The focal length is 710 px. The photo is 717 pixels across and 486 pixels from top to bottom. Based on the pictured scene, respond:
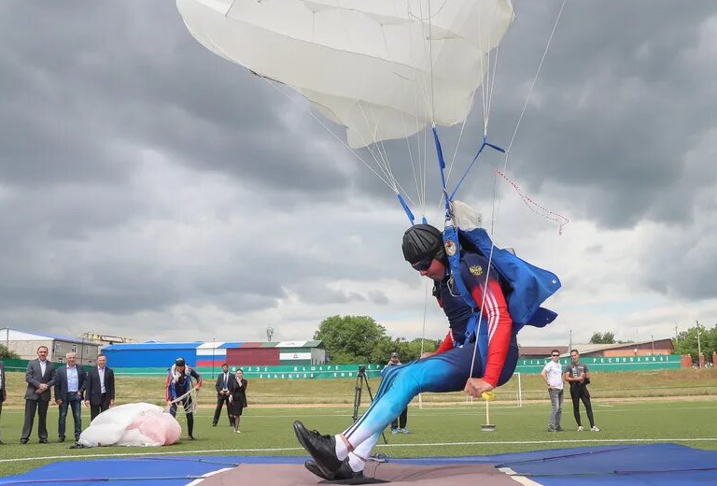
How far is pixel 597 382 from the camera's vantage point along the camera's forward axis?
43914 mm

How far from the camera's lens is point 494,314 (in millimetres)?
5019

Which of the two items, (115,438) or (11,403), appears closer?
(115,438)

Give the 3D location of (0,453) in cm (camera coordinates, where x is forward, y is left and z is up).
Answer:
(956, 486, -286)

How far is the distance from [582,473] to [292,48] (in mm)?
4534

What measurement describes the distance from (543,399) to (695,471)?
29442 millimetres

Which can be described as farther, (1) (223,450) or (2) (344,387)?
(2) (344,387)

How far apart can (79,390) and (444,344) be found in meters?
9.36

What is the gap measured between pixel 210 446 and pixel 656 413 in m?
13.1

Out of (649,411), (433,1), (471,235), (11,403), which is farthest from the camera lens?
(11,403)

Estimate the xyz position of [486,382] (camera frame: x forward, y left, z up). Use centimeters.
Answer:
(481, -87, -94)

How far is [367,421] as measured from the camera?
4.89 meters

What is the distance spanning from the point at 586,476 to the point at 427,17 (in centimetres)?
416

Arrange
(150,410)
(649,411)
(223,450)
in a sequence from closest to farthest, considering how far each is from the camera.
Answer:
(223,450), (150,410), (649,411)

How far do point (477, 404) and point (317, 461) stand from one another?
2723 centimetres

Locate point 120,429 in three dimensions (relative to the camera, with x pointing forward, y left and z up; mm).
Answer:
(10882, 3666, -2871)

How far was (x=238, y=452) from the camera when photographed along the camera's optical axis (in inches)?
354

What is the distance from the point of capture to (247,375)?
5634 centimetres

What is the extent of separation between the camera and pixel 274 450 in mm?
9240

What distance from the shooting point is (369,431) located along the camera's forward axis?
4.88 metres

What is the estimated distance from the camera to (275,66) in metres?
7.00

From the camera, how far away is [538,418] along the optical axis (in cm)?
1883
